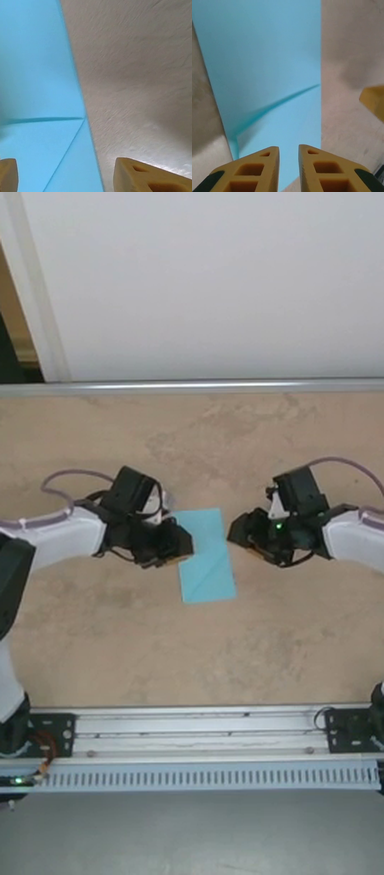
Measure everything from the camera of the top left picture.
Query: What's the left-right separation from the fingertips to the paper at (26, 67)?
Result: About 2.9 cm to the left, I think.
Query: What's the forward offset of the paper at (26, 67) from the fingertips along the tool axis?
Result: 8.0 cm more.
